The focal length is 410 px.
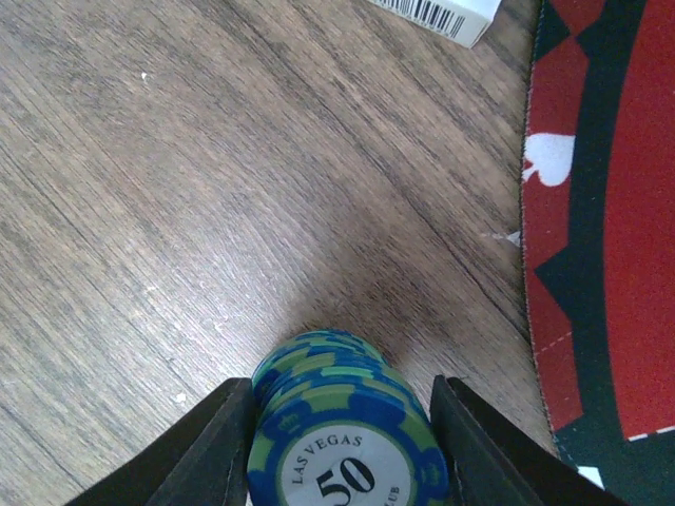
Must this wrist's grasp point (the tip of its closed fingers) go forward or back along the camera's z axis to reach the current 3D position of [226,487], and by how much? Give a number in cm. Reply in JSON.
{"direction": "back", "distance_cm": 1.7}

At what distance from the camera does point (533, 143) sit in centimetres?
10.5

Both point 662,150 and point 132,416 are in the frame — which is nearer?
point 662,150

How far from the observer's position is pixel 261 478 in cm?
7.6

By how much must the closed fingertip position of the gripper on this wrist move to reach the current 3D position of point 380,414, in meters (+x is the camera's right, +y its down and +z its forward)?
(0.006, -0.005, -0.022)

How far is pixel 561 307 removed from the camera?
11.1 centimetres

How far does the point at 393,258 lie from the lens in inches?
4.50

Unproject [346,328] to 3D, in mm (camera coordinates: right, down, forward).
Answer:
(3, 22, 118)

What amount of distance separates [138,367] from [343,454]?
0.080 m

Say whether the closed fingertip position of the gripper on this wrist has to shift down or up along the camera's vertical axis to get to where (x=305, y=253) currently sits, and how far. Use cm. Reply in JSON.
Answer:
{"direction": "up", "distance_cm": 3.4}

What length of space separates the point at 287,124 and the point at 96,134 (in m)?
0.055

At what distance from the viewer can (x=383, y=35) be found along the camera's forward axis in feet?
0.348

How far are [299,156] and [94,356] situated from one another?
0.088 m

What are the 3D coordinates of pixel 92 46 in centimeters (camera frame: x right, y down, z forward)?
(-6.7, -5.6, 11.1)

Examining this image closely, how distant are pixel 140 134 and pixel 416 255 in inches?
3.30

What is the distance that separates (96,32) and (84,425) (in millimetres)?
117

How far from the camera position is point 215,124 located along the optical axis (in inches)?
4.42

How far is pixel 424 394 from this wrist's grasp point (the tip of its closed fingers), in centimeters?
3.5

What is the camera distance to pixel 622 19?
100 mm

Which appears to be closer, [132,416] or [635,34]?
[635,34]

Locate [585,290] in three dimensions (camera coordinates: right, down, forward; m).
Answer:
(0.067, 0.010, 0.109)

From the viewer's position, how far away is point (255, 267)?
0.117 metres

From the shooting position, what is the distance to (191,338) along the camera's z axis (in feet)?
0.401

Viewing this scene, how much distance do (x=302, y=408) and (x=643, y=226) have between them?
9.9 centimetres
